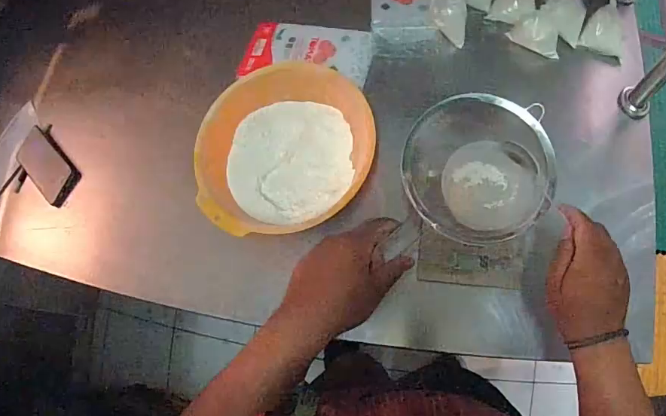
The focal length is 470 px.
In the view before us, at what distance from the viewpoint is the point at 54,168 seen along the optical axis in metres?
0.711

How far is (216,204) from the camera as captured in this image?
560mm

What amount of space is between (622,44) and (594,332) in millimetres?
533

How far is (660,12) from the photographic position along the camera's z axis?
5.111ft

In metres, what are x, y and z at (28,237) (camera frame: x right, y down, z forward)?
(-0.552, 0.051, 0.694)

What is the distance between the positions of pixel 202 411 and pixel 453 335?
327 mm

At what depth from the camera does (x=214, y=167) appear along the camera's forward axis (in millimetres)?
585

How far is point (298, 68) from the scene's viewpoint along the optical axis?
1.907 ft

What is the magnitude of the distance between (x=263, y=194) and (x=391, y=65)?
27.3 centimetres

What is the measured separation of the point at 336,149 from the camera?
0.635 meters

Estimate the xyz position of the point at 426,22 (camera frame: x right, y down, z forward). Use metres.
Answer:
(0.138, -0.293, 0.681)

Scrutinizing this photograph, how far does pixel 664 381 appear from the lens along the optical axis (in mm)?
1126

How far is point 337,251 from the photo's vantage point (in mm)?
440

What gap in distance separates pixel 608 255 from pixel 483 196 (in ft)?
0.596

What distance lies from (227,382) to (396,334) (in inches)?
9.93

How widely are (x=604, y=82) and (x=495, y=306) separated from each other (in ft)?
1.344

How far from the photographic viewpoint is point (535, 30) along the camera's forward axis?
622 mm

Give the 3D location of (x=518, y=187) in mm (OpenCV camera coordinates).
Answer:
(219, -24, 517)
